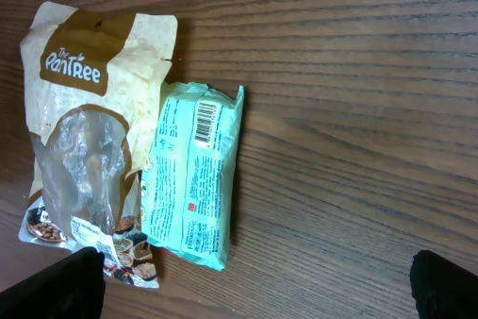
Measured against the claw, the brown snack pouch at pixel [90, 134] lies left.
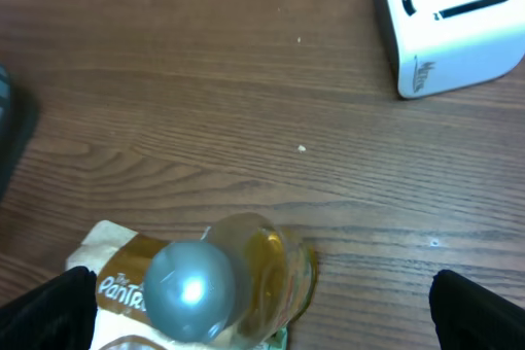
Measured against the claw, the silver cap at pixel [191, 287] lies left.
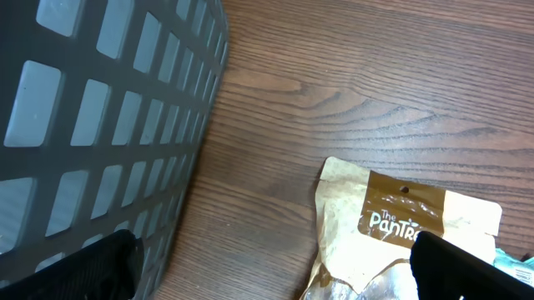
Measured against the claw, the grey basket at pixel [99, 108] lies left.
